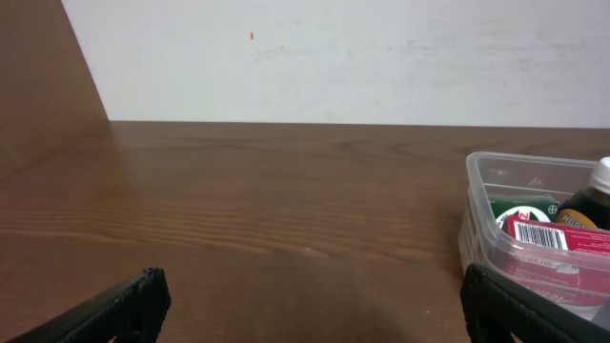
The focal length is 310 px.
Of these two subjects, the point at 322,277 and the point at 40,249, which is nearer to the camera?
the point at 322,277

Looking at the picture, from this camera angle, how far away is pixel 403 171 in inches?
18.23

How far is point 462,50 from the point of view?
51.8cm

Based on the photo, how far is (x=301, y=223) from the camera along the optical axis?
1.220 feet

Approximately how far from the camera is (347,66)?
55.9cm

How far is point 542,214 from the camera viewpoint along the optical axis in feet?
0.897

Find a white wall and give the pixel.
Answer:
(333, 57)

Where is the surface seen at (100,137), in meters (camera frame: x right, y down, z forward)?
(-0.421, -0.070, 0.624)

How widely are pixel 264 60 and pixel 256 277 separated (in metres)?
0.414

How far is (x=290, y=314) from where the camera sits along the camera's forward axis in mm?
270

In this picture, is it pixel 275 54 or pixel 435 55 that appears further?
pixel 275 54

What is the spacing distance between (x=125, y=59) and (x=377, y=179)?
0.552 m

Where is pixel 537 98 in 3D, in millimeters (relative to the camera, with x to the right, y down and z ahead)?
(405, -130, 541)

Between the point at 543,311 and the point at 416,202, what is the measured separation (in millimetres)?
344

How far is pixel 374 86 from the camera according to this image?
0.571 m

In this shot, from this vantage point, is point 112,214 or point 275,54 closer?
point 112,214

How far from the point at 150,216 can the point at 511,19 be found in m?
0.612

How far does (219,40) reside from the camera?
56.9 centimetres
